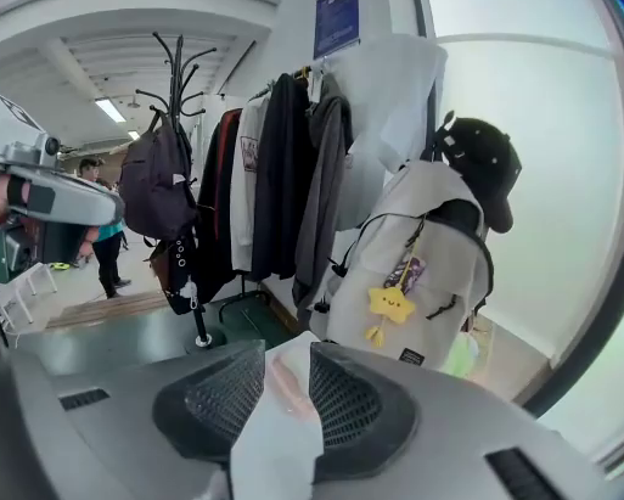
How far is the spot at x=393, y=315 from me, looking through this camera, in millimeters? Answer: 330 mm
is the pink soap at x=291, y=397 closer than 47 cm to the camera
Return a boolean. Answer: True
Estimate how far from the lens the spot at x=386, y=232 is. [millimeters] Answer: 366 mm
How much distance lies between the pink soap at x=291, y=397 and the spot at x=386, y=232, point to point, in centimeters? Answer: 34.0 cm
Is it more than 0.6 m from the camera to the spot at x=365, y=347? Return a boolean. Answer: False
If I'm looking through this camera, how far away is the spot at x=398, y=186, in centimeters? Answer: 38.2 cm
